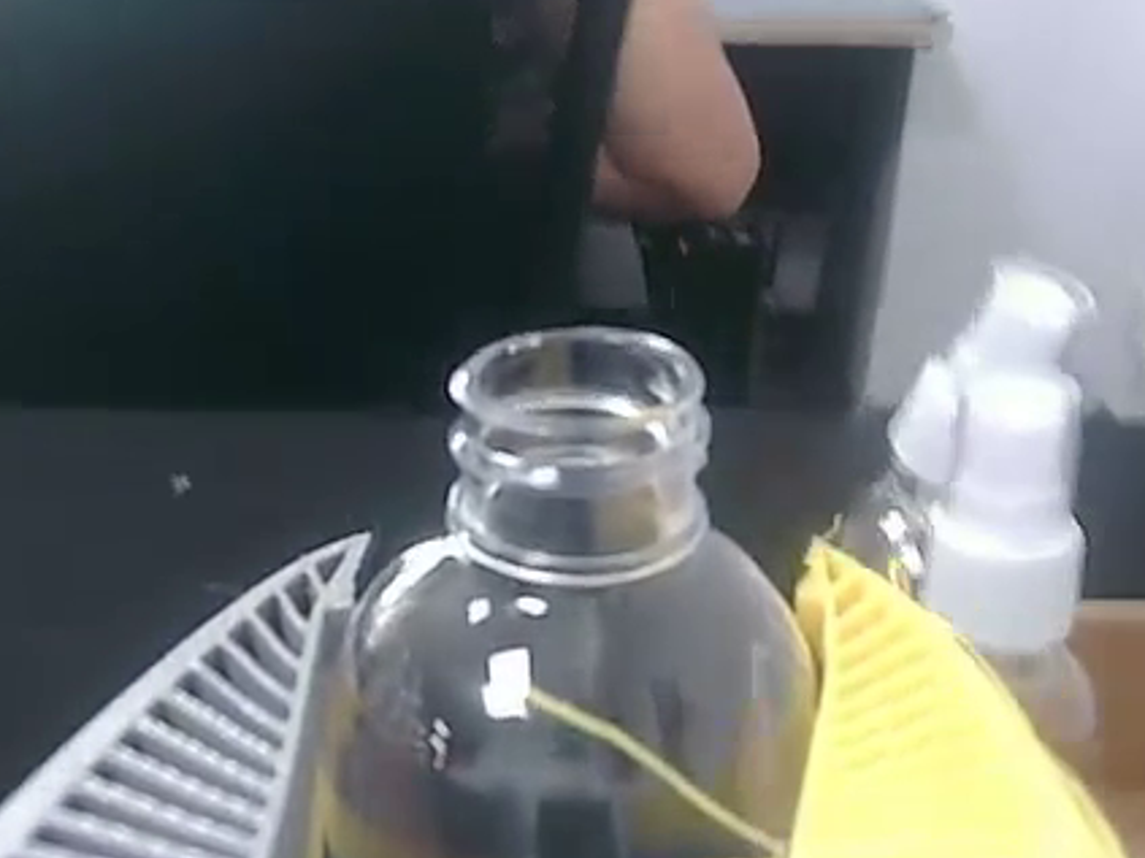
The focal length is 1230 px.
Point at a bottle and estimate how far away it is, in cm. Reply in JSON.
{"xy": [580, 634], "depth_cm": 10.1}
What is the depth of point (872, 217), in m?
1.56
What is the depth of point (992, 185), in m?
1.59
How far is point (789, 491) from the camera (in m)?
0.43
